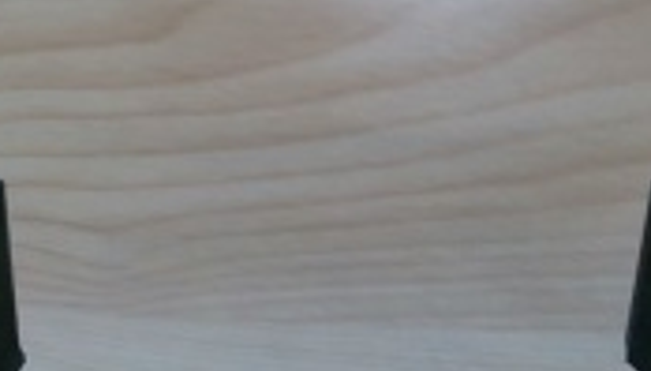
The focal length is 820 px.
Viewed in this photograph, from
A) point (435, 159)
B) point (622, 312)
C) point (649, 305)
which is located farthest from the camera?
point (435, 159)

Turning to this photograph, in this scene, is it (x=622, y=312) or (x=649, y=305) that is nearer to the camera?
(x=649, y=305)

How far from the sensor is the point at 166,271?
15.9 cm

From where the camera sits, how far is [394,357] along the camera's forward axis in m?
0.15

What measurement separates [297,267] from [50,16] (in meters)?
0.10

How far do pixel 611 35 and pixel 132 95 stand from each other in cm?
10.9

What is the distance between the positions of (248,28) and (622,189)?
0.09m

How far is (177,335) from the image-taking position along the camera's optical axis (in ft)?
0.49

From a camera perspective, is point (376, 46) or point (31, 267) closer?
point (31, 267)

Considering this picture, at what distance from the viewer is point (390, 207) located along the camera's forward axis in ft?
0.54

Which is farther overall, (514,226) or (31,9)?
(31,9)

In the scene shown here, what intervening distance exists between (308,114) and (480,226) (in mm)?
45

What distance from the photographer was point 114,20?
198 mm

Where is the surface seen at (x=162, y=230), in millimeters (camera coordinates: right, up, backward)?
(-33, -9, -164)

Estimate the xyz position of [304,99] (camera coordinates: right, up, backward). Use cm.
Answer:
(-0.5, 1.9, -18.2)

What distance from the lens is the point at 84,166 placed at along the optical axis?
0.17 meters

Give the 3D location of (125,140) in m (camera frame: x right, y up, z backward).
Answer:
(-0.045, 0.010, -0.177)

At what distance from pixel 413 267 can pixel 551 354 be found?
0.095 feet

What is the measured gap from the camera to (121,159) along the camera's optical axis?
0.17 m

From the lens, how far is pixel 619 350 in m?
0.15

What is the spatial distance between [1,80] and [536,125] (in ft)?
0.40

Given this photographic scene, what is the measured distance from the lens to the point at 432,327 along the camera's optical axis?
0.494ft

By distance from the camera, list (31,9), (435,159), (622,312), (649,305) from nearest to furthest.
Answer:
(649,305), (622,312), (435,159), (31,9)
